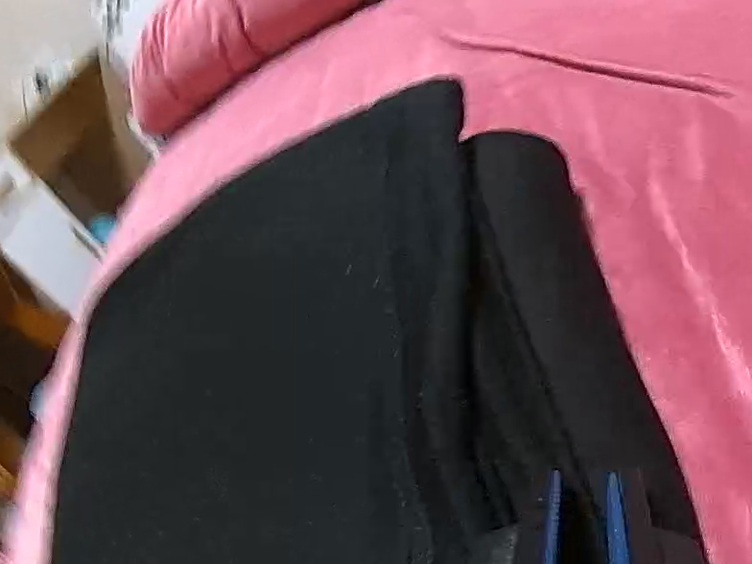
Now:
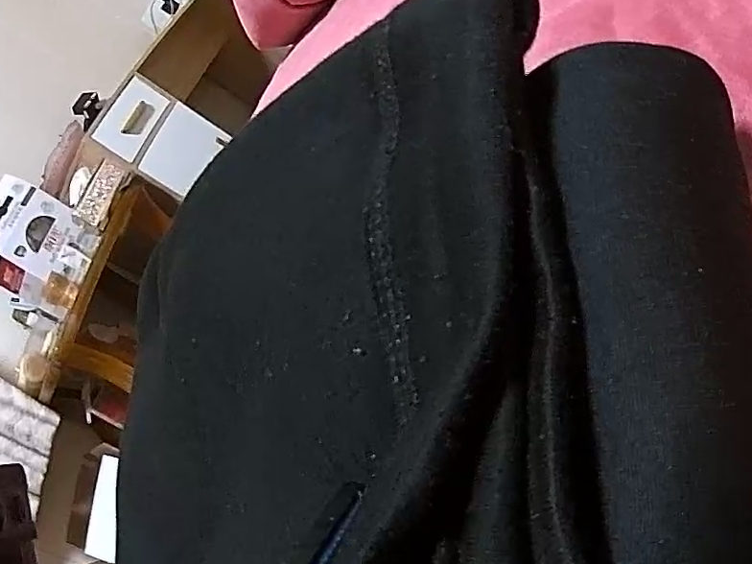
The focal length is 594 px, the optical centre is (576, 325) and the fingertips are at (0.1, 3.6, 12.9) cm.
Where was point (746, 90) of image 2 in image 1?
[579, 168]
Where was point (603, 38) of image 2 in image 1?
[498, 128]
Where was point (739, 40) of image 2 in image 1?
[576, 141]
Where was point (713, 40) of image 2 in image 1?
[559, 140]
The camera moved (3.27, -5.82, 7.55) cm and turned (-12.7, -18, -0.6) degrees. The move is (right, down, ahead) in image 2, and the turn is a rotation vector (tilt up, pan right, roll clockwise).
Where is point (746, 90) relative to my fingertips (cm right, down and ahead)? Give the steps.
Same point in image 1: (579, 168)
Lens distortion: too large to triangulate
Depth ≈ 13.4 cm
Right of the camera ≈ 4.2 cm
Down from the camera ≈ -5.8 cm
From the fingertips = (right, down, depth) − fingertips = (4.2, -5.8, 13.4) − (0.1, 3.6, 12.9) = (4.1, -9.4, 0.5) cm
Between the fingers? no
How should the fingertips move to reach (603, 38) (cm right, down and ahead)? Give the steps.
Same point in image 1: (498, 128)
Lens distortion: too large to triangulate
Depth ≈ 17.5 cm
Right of the camera ≈ 0.9 cm
Down from the camera ≈ -9.2 cm
From the fingertips = (right, down, depth) − fingertips = (0.9, -9.2, 17.5) − (0.1, 3.6, 12.9) = (0.8, -12.8, 4.6) cm
Between the fingers? no
